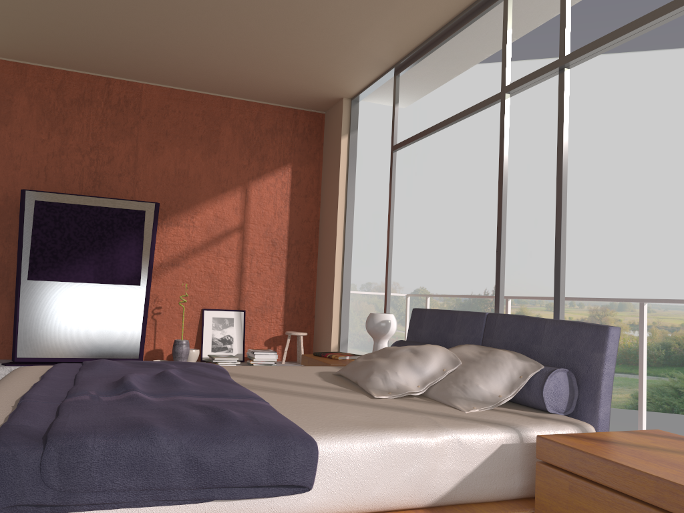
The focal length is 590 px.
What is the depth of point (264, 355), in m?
6.11
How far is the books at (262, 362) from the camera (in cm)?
610.3
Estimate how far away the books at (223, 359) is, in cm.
599.9
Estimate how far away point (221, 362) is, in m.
6.00
